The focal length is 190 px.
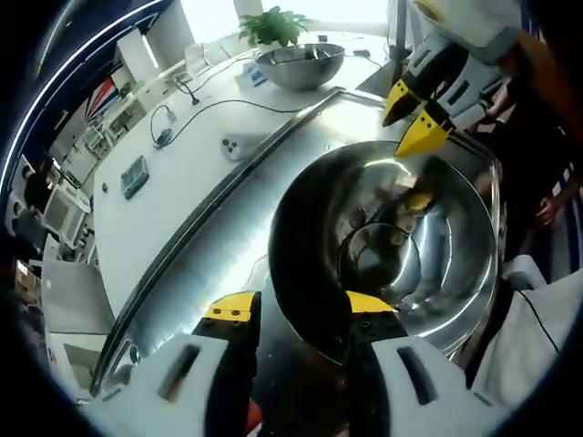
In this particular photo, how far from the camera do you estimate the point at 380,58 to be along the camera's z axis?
679mm

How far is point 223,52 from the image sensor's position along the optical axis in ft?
7.672

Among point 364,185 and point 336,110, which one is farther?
point 336,110

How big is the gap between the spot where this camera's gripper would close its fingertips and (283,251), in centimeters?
2.4

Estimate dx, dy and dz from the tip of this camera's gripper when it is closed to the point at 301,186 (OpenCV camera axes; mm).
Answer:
(6, -69, 35)

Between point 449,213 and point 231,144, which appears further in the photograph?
point 231,144

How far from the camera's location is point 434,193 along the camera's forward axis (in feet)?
0.492

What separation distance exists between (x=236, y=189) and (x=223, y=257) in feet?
0.355

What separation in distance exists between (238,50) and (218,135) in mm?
3357

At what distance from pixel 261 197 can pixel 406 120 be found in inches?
12.99

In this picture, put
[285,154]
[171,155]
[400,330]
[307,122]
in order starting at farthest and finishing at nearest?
[171,155] > [307,122] > [285,154] > [400,330]

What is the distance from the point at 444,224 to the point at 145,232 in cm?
52.4

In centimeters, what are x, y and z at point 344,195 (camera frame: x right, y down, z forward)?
(4.3, -1.2, 17.1)

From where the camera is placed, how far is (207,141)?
45.8cm

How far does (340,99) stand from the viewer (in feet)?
1.275

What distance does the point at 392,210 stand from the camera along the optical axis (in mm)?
174

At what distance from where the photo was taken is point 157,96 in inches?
83.72

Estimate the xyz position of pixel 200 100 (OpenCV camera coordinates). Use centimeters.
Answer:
(-41.6, -46.5, 65.9)

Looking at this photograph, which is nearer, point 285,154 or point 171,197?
point 285,154

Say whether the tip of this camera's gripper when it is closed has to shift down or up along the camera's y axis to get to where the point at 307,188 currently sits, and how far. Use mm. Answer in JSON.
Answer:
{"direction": "up", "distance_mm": 68}

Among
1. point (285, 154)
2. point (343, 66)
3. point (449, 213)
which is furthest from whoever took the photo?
point (343, 66)

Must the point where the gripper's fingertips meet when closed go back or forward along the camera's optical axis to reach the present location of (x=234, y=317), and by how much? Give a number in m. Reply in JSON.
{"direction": "back", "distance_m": 0.057}

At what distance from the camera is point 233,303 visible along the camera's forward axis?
78 millimetres

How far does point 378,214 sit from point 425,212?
0.050 m

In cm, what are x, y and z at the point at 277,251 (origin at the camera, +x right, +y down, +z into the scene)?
(-1.4, 3.0, 13.3)

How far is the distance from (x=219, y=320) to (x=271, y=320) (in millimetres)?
145

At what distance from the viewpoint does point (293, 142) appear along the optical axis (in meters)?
0.325
